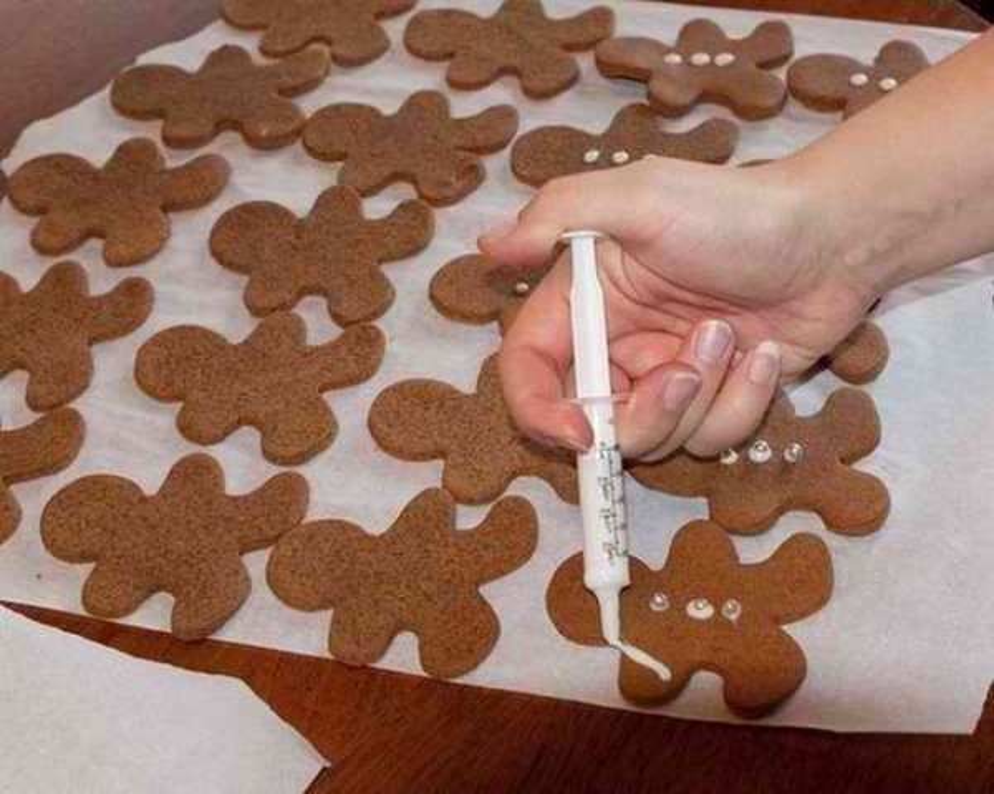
Q: Can you estimate how far the gingerbread man cookie at <708, 617> is from the icing syringe at <602, 453>? Measure in centimetres.
A: 6.2
Q: Can you estimate how far the spot at pixel <786, 607> is from the spot at pixel <880, 420>? Measure in centimetres.
A: 8.1
Q: Can you estimate how far the spot at pixel <211, 484> is from the spot at pixel <325, 292>? Measure in centimetres.
A: 9.1
Q: How far is the icing syringe from me, looking through this camera? Measure in centimetres.
A: 59.2
Q: When you look at this photo, can you tell me which of the two, the spot at pixel <325, 292> or the spot at pixel <786, 607>, is positioned farther away from the camera that took it?
A: spot at pixel <325, 292>
Q: How far back from the lens is the gingerbread man cookie at <708, 617>? Measure in centimetres.
A: 61.0
